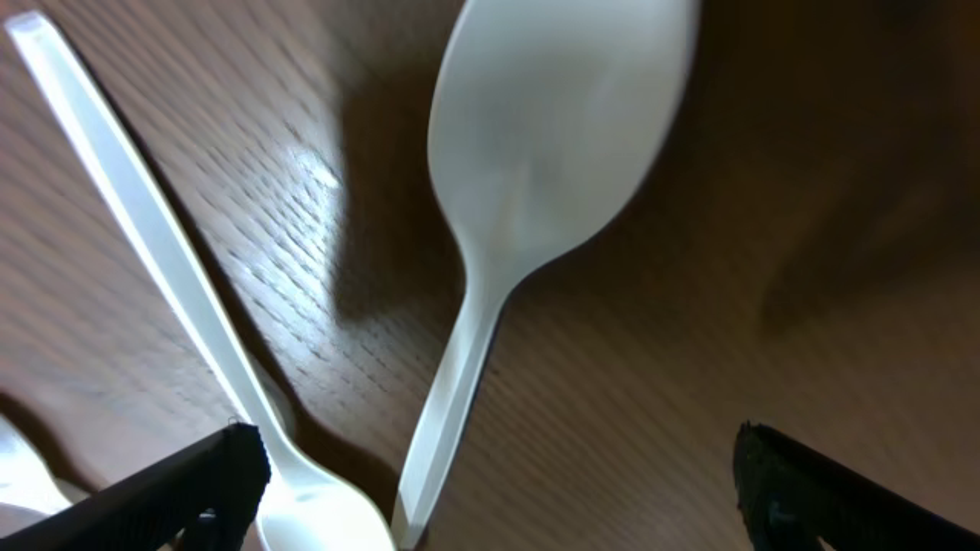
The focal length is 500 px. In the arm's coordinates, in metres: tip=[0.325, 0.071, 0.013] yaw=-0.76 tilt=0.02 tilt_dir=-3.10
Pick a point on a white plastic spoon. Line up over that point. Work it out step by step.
White plastic spoon: at (562, 75)
Where the gripper would land: (491, 368)
Offset right in the picture ≈ 0.012 m
Offset up in the picture ≈ 0.065 m
Picture right, in the arm's axes = (cos(yaw), sin(yaw)) = (cos(-0.76), sin(-0.76)) = (0.725, -0.689)
Picture up, in the arm's axes = (-sin(yaw), cos(yaw)) = (0.689, 0.725)
Move = offset right · picture right + offset up · picture up = 0.012 · (0.725, -0.689) + 0.065 · (0.689, 0.725) = (0.053, 0.039) m
Goal = tip + move = (0.325, 0.071) + (0.053, 0.039) = (0.378, 0.110) m
Distance to move = √(0.053² + 0.039²) = 0.066 m
Already lined up (within 0.02 m)? 0.066 ≥ 0.02, so no
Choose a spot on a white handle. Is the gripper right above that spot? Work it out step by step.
White handle: at (434, 446)
Where the gripper would land: (491, 368)
Offset right in the picture ≈ -0.016 m
Offset up in the picture ≈ -0.026 m
Picture right, in the arm's axes = (cos(yaw), sin(yaw)) = (cos(-0.76), sin(-0.76)) = (0.725, -0.689)
Picture up, in the arm's axes = (-sin(yaw), cos(yaw)) = (0.689, 0.725)
Move = offset right · picture right + offset up · picture up = -0.016 · (0.725, -0.689) + (-0.026) · (0.689, 0.725) = (-0.030, -0.008) m
Goal = tip + move = (0.325, 0.071) + (-0.030, -0.008) = (0.295, 0.063) m
Distance to move = √((-0.030)² + (-0.008)²) = 0.031 m
Lined up (within 0.02 m)? 0.031 ≥ 0.02, so no
